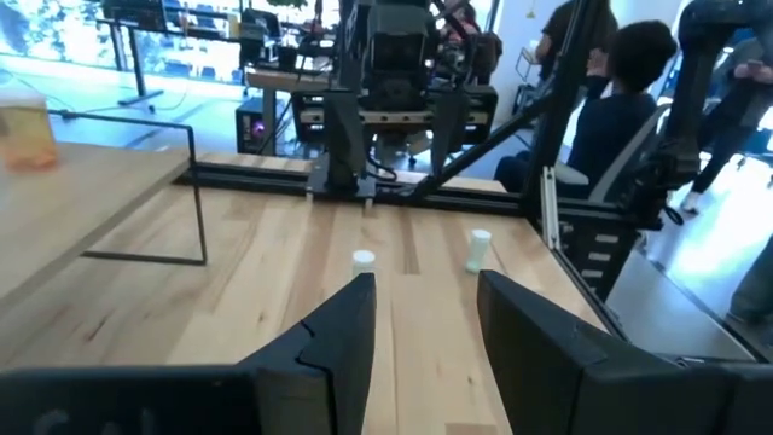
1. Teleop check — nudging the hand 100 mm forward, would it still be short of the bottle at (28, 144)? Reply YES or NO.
YES
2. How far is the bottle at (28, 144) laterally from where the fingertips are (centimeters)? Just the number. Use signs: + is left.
33.9
